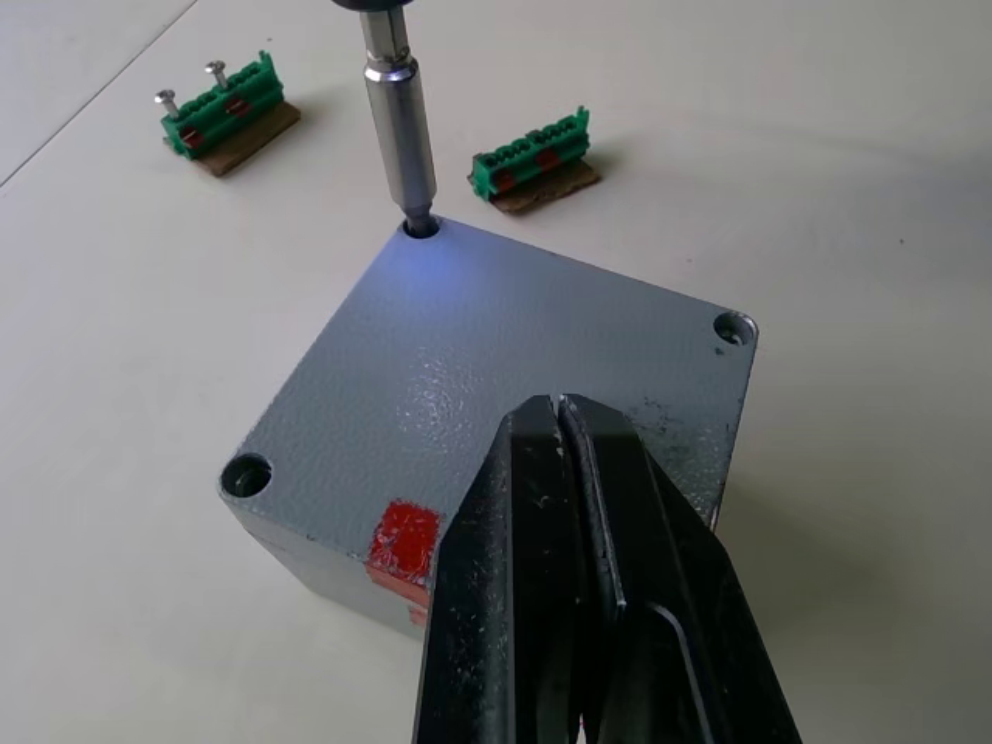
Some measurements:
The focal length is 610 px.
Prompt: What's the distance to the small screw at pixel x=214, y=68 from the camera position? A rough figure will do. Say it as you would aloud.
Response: Twenty-one centimetres

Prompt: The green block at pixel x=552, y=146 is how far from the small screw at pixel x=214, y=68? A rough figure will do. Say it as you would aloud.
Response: Twelve centimetres

